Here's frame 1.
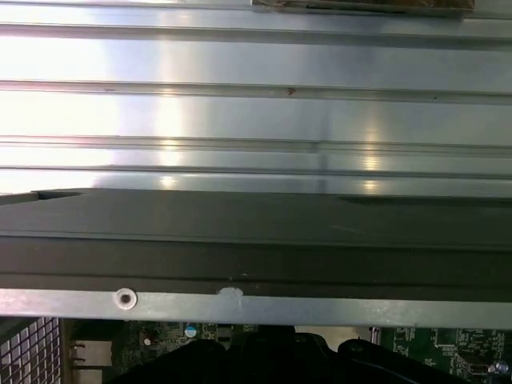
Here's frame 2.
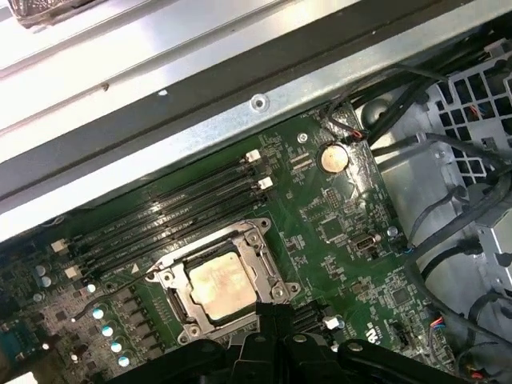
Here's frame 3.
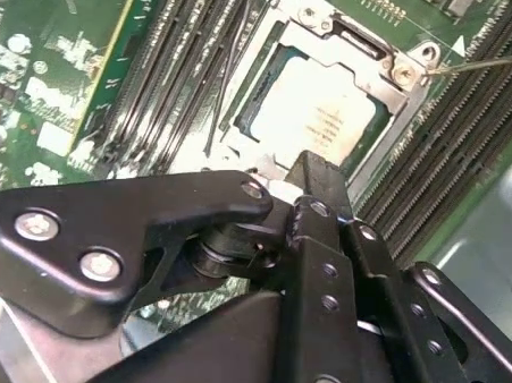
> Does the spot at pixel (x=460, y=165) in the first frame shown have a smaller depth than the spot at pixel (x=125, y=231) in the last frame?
No.
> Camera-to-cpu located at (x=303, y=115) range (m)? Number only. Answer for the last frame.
0.192
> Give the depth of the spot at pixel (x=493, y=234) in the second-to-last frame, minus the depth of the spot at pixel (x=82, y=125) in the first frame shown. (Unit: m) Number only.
-0.071
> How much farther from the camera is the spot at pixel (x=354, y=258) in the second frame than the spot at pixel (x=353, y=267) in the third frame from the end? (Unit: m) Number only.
0.179
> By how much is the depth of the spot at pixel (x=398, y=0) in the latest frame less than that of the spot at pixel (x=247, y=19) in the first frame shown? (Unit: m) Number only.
0.054
